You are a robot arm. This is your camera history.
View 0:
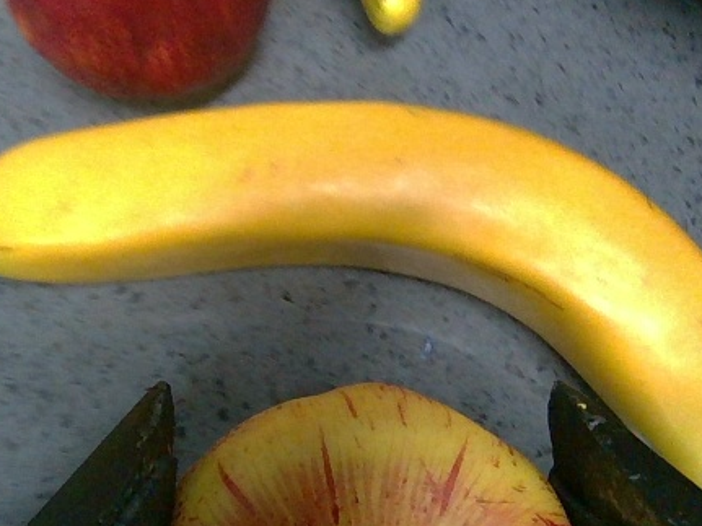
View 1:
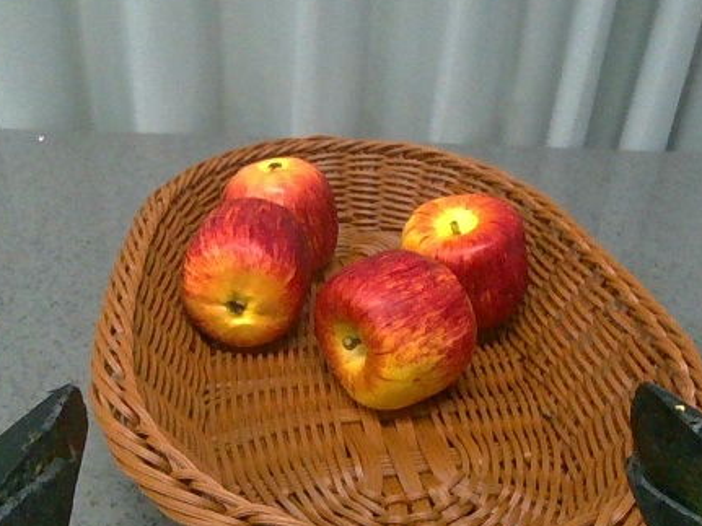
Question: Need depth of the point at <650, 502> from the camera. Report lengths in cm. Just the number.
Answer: 9.7

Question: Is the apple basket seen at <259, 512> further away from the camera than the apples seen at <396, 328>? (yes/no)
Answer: no

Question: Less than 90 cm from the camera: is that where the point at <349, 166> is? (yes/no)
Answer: yes

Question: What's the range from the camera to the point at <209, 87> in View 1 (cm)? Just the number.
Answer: 65.2

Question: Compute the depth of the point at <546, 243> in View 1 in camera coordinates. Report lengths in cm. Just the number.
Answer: 36.3

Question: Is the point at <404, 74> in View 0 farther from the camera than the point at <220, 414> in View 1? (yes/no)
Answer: no

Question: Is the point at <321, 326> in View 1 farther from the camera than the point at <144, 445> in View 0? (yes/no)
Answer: yes

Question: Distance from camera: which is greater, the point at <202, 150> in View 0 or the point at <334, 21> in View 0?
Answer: point at <334, 21> in View 0

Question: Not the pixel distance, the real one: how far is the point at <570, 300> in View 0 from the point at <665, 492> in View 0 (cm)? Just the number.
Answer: 6.3

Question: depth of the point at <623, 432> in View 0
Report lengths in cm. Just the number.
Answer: 8.7

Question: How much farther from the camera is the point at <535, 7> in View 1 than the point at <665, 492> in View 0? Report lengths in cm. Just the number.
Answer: 55.3

